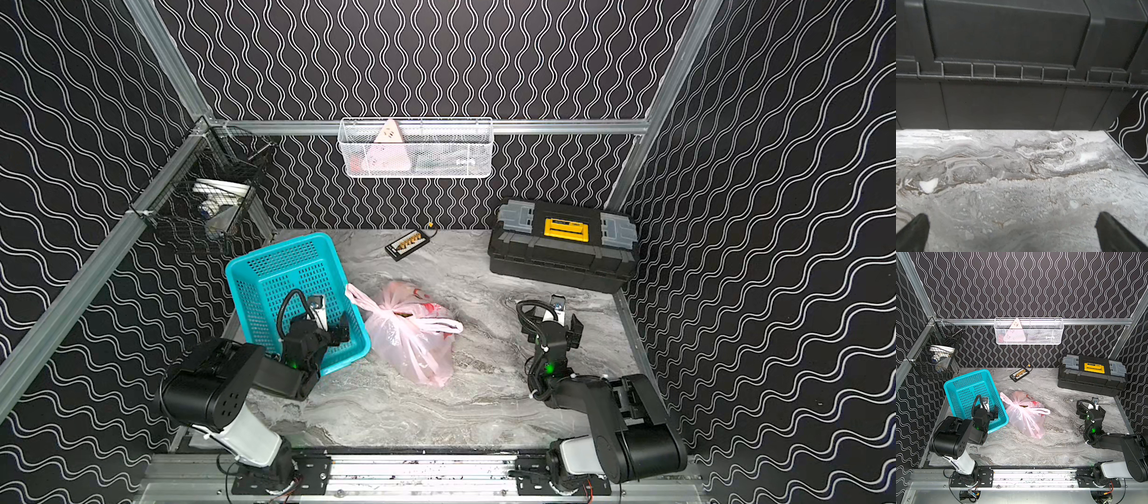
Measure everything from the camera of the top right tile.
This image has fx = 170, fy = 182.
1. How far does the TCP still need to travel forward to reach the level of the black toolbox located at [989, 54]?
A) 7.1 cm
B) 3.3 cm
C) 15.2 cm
C) 15.2 cm
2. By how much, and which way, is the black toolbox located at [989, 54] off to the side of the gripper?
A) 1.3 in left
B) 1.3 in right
A) 1.3 in left
